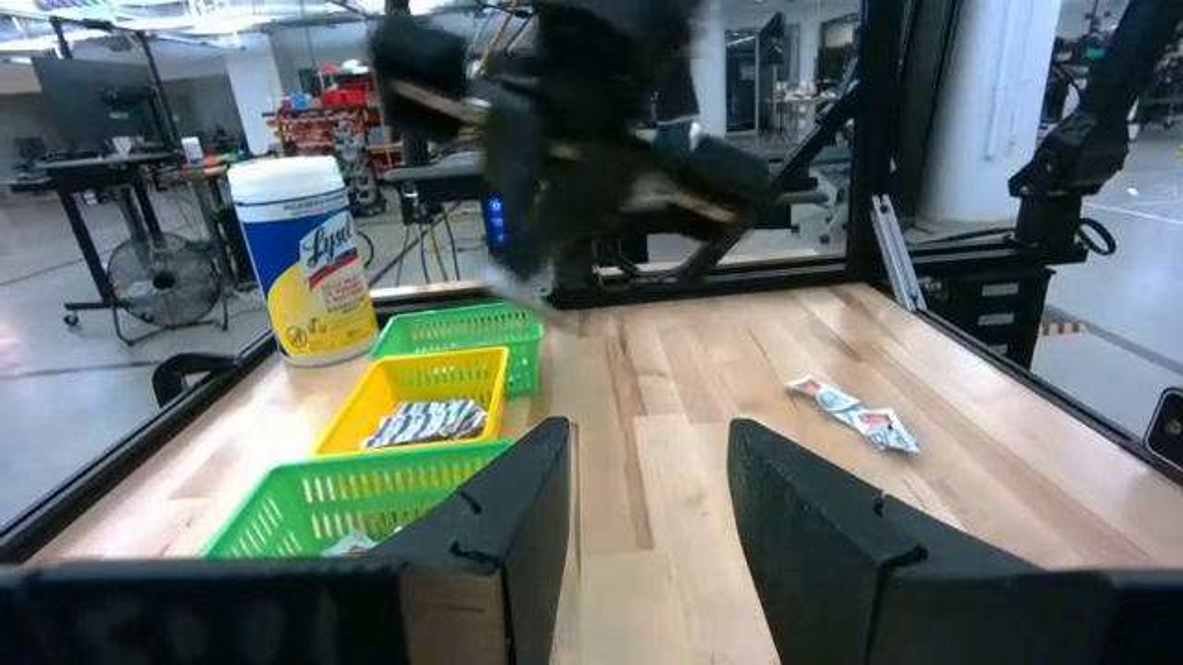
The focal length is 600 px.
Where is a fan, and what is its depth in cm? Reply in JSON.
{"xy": [161, 270], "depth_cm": 330.4}
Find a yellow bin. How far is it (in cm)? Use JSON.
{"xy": [426, 377], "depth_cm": 56.1}
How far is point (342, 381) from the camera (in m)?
0.655
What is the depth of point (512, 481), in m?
0.078
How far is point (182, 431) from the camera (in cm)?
57.6
